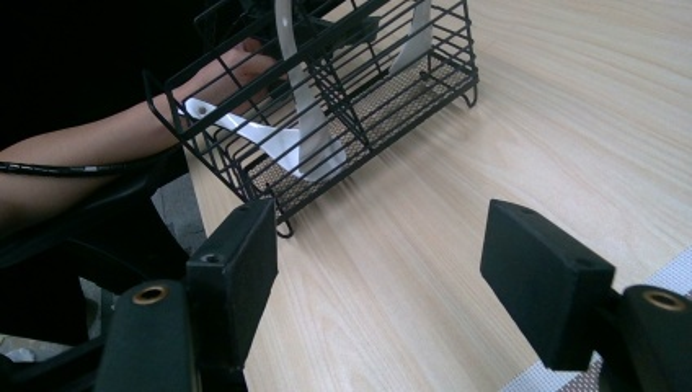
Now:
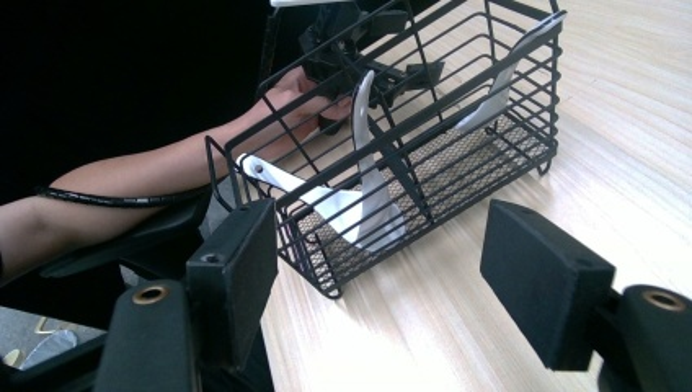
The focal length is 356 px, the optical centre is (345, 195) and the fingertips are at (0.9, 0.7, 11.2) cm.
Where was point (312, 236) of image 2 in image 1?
[260, 177]
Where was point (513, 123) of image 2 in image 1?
[439, 61]
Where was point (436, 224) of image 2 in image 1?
[374, 152]
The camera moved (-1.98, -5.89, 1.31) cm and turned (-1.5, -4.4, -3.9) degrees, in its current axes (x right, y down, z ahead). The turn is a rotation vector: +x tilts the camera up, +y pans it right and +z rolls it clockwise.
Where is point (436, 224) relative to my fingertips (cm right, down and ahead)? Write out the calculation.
In image 1: (374, 152)
Lens distortion: small
With the camera's turn undone = (374, 152) rotated by (1.5, 4.4, 3.9) degrees = (405, 145)
Disparity in y = 145 − 224 = -79 px
Pixels from centre = 145 − 195 = -50 px
Depth = (focal length × move down − pixels from centre × move ahead) ÷ disparity = (356 × (-5.89) − (-50) × 1.31) ÷ (-79) = (-2096.84 − (-65.5)) ÷ (-79) = -2031.34 ÷ (-79) = 25.7 cm
Right of the camera = (x − centre x) × depth ÷ focal length = (436 − 345) × 25.7 ÷ 356 = 6.6 cm
Down from the camera = (y − centre y) × depth ÷ focal length = (224 − 195) × 25.7 ÷ 356 = 2.1 cm
Offset = (right, down, depth) − fingertips = (6.6, 2.1, 25.7) − (0.9, 0.7, 11.2) = (5.7, 1.4, 14.5) cm
Between the fingers? no
